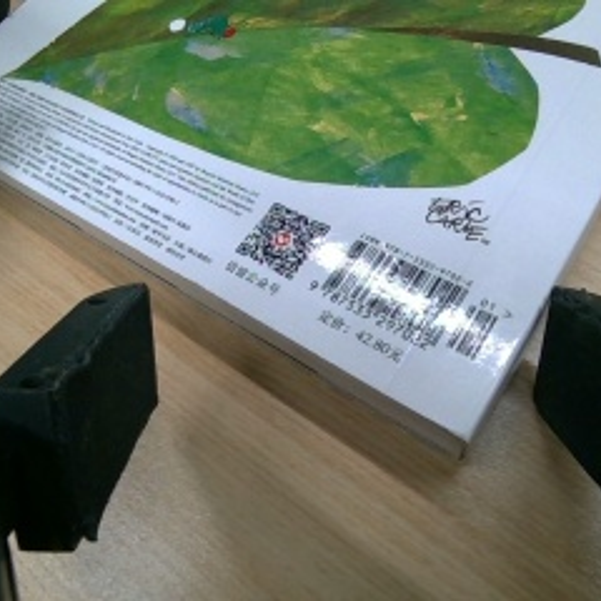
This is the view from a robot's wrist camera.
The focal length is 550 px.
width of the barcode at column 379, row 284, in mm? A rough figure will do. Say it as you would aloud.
thirteen millimetres

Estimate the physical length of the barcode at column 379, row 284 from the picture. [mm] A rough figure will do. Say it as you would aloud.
nineteen millimetres

